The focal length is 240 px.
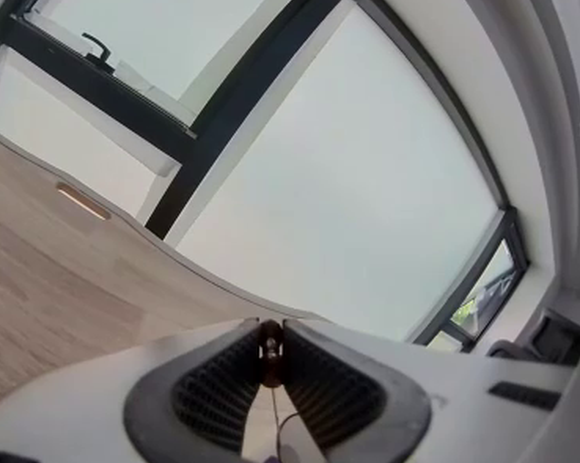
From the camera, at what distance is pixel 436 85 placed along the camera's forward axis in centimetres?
85.9

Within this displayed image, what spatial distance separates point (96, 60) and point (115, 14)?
0.176 meters

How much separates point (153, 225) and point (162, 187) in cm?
12.3

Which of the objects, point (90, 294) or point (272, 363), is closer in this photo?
point (272, 363)

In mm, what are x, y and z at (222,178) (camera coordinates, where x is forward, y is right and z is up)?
(781, -233, 183)

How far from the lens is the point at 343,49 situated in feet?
2.403

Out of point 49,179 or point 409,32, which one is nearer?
point 49,179

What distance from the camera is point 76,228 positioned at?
269mm

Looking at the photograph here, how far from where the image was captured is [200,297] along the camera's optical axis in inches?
14.38

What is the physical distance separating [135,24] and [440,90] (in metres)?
1.238

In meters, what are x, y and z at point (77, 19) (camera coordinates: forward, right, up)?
(0.419, -0.700, 0.693)

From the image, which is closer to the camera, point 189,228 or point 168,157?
point 168,157

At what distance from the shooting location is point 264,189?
842 millimetres

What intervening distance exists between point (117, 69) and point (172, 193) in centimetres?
46.6

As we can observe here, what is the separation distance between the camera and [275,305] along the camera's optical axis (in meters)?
0.521

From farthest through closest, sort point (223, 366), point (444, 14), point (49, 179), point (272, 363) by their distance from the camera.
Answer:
point (444, 14), point (49, 179), point (272, 363), point (223, 366)

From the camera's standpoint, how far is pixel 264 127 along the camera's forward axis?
2.501ft

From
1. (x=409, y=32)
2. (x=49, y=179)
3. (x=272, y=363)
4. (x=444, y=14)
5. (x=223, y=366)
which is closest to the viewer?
(x=223, y=366)

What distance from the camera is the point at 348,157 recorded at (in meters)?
0.892

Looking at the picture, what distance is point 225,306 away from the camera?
15.37 inches

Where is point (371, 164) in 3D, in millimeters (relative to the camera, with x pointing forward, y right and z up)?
(933, 340, 273)

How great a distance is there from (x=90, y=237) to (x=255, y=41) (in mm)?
695

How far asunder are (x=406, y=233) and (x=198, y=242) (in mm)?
950
